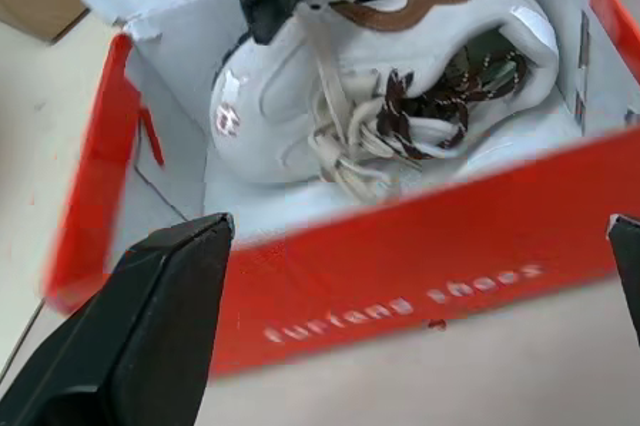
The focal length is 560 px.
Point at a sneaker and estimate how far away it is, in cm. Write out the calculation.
Position in the image: (402, 76)
Edges: (211, 125), (558, 64)
Size in pixels = √((558 − 211)² + (125 − 64)²) = 352 px
Physical size ≈ 14.4 cm
Distance = focal length × physical size / size in pixels = 560 × 14.4 / 352 = 22.9 cm
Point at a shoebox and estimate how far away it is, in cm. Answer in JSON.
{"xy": [327, 272], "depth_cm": 16.6}
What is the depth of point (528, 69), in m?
0.227
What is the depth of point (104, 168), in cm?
19.9
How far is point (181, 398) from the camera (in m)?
0.075
